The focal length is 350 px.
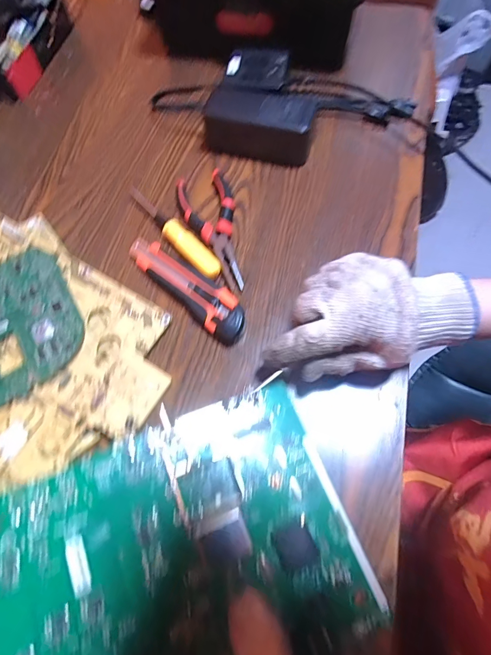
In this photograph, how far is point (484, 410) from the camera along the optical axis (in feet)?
1.962

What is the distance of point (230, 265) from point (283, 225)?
0.081 metres

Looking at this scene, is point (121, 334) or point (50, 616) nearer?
point (50, 616)

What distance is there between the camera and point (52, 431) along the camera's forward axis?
12.22 inches

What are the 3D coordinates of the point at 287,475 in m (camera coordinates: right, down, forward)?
(0.026, 0.091, 0.218)

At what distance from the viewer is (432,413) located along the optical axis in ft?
2.060

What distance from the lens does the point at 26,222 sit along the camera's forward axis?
41.5 cm

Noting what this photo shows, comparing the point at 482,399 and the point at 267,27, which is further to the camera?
the point at 482,399

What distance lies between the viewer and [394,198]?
40.6 centimetres

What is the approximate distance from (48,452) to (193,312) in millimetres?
177

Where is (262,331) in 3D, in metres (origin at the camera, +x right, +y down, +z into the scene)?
(0.017, 0.004, 0.345)

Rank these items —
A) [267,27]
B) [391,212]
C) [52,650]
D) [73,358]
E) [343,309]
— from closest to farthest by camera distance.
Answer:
[52,650] < [343,309] < [73,358] < [391,212] < [267,27]

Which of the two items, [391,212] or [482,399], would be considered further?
[482,399]

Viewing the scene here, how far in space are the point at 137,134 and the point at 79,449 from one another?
401 millimetres

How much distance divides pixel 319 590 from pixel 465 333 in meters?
0.211

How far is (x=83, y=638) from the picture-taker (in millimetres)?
172

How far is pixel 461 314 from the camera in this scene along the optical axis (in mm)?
275

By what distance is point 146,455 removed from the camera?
0.695ft

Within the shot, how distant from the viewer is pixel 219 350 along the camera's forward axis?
34.2 centimetres

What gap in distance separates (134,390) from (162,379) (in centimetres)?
2.7

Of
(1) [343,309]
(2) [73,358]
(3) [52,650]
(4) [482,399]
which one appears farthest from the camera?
(4) [482,399]

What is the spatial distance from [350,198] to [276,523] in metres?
0.354

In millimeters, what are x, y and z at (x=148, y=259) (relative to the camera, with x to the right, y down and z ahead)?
(-102, -71, 373)
